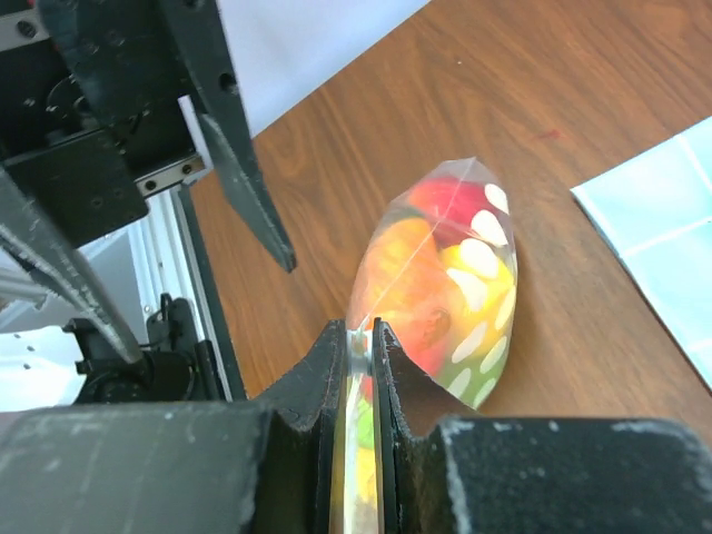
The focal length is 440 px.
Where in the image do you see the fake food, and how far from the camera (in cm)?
(439, 278), 22.8 cm

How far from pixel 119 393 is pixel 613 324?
443 mm

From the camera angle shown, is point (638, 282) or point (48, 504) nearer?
point (48, 504)

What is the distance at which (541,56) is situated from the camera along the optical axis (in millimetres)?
429

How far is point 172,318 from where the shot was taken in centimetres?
55.0

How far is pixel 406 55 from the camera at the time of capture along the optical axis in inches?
19.78

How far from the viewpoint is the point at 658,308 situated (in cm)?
33.0

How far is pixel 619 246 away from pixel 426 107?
0.244 metres

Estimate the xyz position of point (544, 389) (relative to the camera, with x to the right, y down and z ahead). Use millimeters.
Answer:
(148, 96, 360)

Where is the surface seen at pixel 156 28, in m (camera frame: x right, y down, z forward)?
(-0.084, -0.099, 0.174)

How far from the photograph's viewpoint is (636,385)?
1.091 ft

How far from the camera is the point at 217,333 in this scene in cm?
53.3

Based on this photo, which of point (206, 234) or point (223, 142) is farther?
point (206, 234)

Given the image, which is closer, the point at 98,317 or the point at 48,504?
the point at 48,504

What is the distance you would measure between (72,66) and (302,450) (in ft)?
0.607

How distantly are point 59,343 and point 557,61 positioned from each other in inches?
21.03

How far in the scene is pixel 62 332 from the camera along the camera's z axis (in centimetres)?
39.7

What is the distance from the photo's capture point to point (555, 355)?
0.362 metres
